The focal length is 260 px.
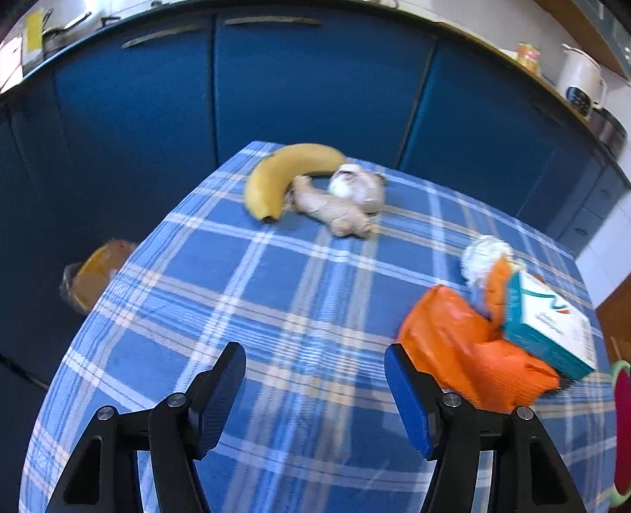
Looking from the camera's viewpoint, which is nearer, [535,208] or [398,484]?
[398,484]

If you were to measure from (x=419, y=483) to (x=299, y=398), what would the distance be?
0.089m

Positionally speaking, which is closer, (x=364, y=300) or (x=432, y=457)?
(x=432, y=457)

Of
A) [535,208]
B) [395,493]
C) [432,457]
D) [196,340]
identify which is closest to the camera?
[432,457]

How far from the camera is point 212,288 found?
174 millimetres

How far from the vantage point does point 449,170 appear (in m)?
0.541

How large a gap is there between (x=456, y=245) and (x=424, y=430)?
21.7 cm

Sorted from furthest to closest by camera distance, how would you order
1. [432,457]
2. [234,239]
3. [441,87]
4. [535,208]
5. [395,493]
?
[535,208] → [441,87] → [234,239] → [395,493] → [432,457]

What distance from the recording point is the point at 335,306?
0.579 ft

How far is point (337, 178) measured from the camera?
24.2 cm

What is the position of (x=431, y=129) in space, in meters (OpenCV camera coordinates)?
(0.238, -0.268, 0.464)

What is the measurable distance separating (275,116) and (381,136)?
20.8 centimetres

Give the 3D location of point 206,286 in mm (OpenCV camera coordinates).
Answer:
(-77, 20, 174)

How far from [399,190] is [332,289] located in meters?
0.169

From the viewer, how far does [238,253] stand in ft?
0.654

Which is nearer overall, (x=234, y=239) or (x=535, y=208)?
(x=234, y=239)

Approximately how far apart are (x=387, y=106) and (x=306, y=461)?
529 mm

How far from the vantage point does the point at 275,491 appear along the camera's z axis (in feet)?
0.303

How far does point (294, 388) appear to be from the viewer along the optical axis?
0.135 meters

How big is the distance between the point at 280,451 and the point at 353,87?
0.509m

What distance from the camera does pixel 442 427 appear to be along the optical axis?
6.1cm

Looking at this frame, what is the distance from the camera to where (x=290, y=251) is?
20.6cm

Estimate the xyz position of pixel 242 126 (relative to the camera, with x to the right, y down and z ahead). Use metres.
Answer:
(-0.136, -0.247, 0.441)
